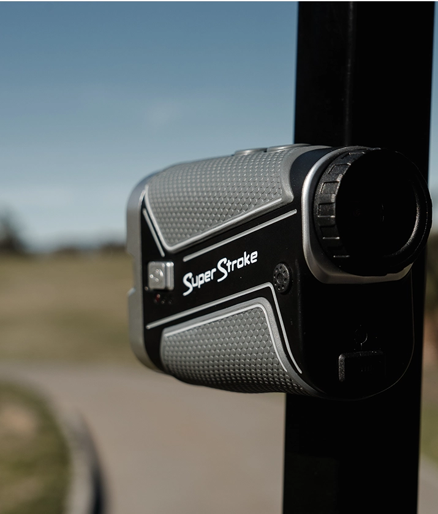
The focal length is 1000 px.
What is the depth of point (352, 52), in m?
0.314
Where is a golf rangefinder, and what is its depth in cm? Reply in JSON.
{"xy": [279, 269], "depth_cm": 29.4}
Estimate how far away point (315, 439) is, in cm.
32.4
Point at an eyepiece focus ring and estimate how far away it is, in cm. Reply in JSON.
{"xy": [372, 212], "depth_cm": 29.0}
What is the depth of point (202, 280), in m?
0.322
